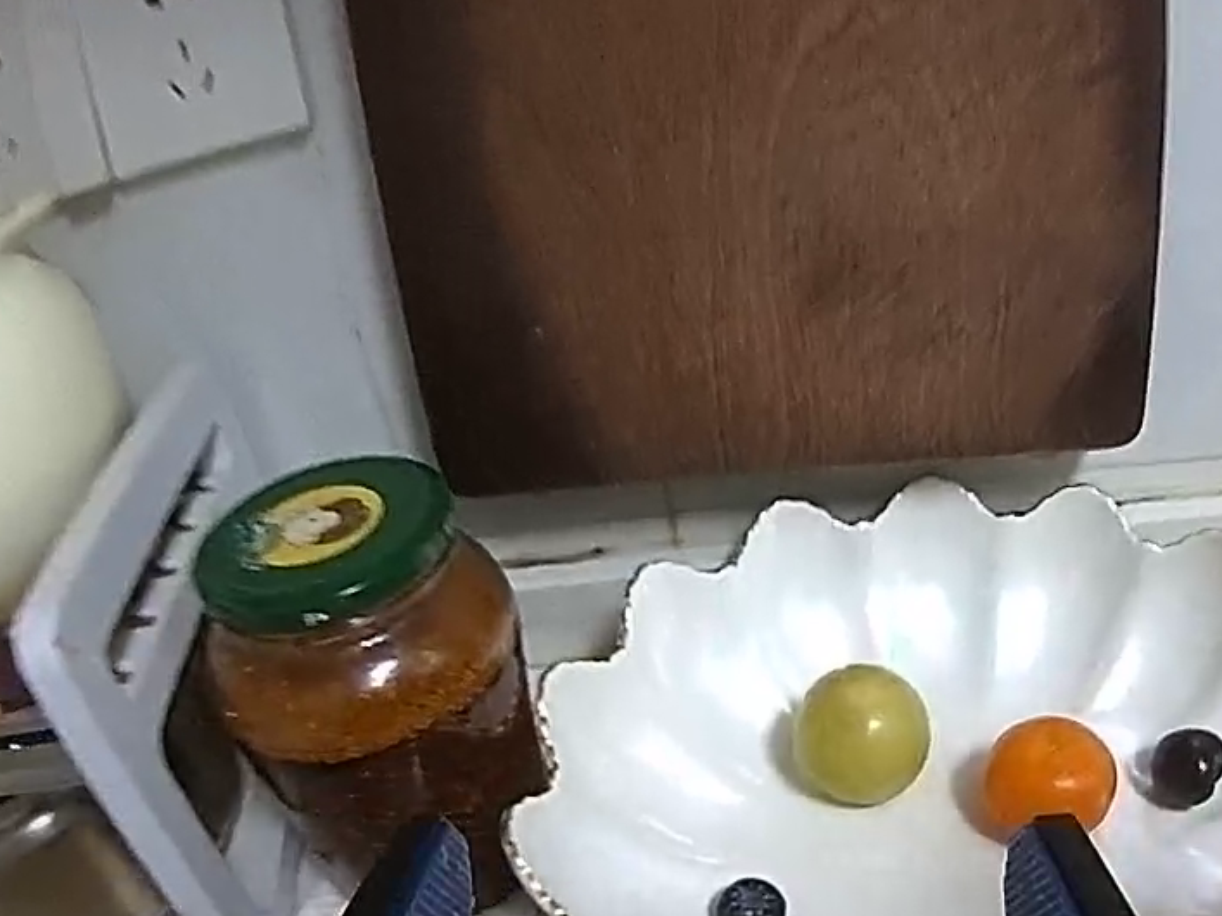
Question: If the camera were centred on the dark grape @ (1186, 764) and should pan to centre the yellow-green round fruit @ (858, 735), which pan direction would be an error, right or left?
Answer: right

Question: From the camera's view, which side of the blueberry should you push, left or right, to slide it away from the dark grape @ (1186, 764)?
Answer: right

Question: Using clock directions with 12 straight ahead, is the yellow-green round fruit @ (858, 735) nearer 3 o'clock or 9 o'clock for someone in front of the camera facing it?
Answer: 9 o'clock

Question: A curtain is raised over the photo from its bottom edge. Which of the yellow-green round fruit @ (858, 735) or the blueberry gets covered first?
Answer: the blueberry

